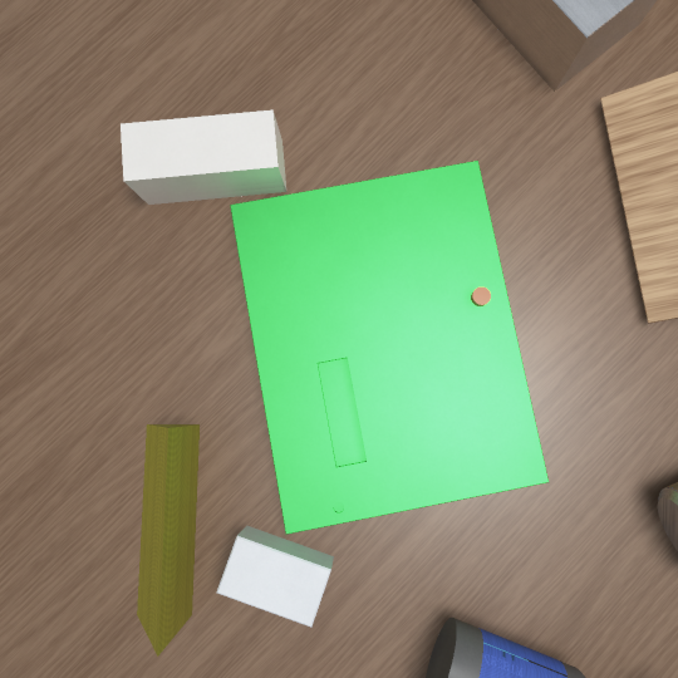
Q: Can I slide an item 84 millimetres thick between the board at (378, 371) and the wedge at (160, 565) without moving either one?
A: no
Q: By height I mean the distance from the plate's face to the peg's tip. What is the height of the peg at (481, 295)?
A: 6 millimetres
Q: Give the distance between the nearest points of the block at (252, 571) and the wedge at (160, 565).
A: 20 millimetres
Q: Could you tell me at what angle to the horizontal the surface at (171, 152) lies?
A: 0°
